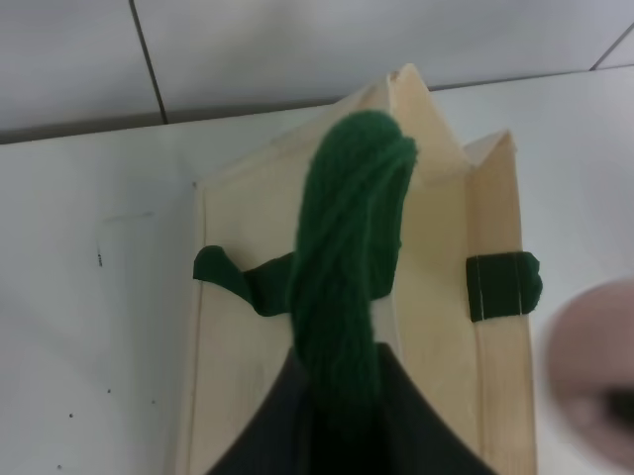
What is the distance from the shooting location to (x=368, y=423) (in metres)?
0.094

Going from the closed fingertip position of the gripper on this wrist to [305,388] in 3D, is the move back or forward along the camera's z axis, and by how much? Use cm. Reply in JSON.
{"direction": "back", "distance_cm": 2.4}

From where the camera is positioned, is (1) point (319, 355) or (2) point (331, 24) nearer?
(1) point (319, 355)

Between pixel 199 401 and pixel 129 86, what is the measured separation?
0.245 m

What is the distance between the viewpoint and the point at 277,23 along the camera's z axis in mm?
425

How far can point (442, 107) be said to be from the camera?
0.547 meters

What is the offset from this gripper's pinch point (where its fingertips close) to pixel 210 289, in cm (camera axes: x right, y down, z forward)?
(-8.5, 0.5, 31.6)

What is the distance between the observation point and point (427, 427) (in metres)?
0.089

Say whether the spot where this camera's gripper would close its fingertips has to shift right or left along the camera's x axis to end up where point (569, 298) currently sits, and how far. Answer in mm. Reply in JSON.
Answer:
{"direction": "right", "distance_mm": 205}

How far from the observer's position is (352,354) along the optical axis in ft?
0.304

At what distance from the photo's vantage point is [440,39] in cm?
48.1

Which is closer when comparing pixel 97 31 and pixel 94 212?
pixel 97 31

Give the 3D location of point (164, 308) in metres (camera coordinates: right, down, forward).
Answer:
(-0.123, 0.052, 0.469)

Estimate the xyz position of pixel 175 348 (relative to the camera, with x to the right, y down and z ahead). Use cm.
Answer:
(-11.2, 8.2, 46.2)

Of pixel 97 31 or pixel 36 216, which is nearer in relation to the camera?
pixel 97 31

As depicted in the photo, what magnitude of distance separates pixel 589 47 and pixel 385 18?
0.211 metres

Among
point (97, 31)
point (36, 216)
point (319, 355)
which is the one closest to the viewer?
point (319, 355)

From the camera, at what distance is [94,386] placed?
0.448m

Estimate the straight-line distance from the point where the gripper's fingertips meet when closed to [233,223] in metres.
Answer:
0.320

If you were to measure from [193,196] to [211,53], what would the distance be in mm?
115

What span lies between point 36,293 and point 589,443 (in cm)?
44.7

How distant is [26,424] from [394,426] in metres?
0.426

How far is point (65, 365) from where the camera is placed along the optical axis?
1.475ft

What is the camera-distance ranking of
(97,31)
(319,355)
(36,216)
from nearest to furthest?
(319,355) < (97,31) < (36,216)

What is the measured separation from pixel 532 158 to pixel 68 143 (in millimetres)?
399

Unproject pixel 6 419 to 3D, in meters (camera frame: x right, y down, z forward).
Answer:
(-0.227, 0.128, 0.436)

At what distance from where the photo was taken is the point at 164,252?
480 mm
